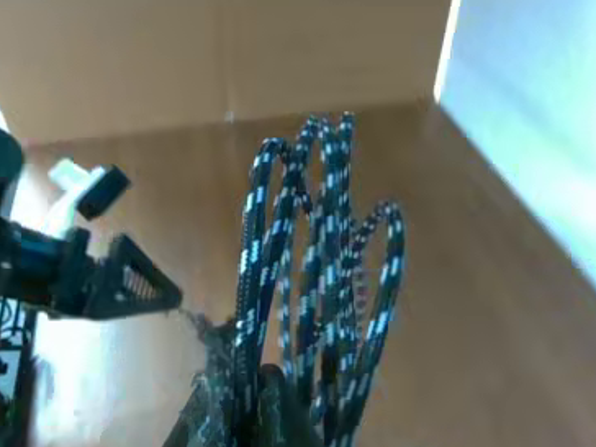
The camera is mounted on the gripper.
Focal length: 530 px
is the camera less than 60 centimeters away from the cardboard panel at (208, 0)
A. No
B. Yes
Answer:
A.
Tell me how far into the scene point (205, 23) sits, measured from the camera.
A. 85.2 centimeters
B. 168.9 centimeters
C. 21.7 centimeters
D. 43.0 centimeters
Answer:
A.
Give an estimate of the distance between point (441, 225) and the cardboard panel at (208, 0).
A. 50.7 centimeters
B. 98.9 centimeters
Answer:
A.
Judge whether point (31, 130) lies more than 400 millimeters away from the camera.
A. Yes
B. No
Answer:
A.
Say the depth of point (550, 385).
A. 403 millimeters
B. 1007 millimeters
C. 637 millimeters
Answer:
C.
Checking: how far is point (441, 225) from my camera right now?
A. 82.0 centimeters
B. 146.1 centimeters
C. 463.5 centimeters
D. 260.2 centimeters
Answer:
A.
